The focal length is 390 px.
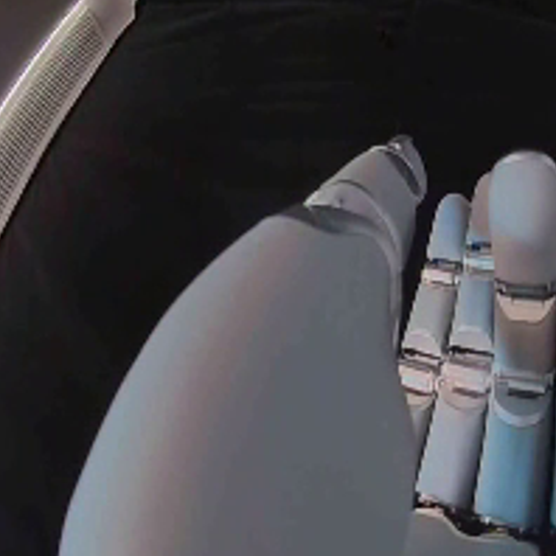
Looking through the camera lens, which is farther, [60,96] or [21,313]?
[60,96]

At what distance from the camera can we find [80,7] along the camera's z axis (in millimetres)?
1478

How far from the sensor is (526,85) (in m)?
0.765

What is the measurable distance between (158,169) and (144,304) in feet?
1.146

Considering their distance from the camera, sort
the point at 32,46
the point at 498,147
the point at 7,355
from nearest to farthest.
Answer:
the point at 498,147 → the point at 7,355 → the point at 32,46

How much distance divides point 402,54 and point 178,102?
0.703 meters

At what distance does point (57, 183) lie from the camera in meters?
1.219

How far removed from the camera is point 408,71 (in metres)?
0.901

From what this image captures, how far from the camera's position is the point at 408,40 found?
950 mm

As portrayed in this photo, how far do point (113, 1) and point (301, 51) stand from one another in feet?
3.659

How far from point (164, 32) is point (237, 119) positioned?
71.9 cm

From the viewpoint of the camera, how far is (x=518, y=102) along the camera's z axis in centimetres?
75.4

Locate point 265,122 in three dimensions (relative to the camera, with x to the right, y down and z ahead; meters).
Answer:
(-0.039, -0.334, 0.992)

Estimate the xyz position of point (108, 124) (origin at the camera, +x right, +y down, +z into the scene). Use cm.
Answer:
(-61.7, -43.3, 126.7)

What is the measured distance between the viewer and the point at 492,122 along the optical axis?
29.69 inches

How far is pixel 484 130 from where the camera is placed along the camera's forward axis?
753 millimetres

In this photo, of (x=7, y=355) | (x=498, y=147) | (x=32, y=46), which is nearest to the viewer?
(x=498, y=147)

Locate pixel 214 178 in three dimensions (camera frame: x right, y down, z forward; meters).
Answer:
(-0.164, -0.203, 0.962)

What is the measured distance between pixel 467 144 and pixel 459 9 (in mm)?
463

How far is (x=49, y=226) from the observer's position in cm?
113.3

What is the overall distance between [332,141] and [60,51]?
4.275 feet

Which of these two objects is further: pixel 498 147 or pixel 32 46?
pixel 32 46
